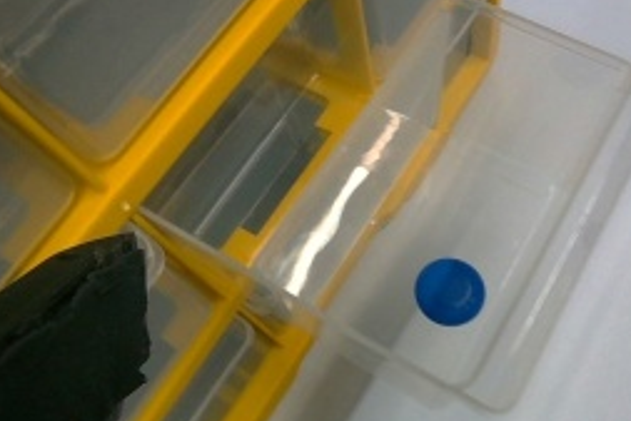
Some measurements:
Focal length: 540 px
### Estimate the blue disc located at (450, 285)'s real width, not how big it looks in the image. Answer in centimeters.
approx. 2.8 cm

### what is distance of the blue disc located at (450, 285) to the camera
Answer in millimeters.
approx. 222 mm

